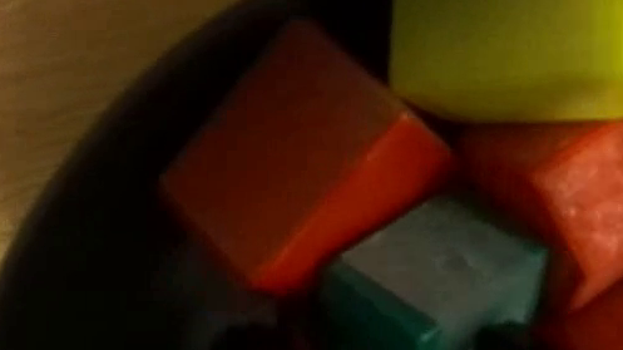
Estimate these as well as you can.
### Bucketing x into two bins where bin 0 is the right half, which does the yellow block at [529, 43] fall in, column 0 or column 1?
column 0

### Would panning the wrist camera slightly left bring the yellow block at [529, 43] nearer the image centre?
no

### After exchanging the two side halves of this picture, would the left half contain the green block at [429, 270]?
yes

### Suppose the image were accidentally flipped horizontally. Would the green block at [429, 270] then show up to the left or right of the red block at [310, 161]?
left

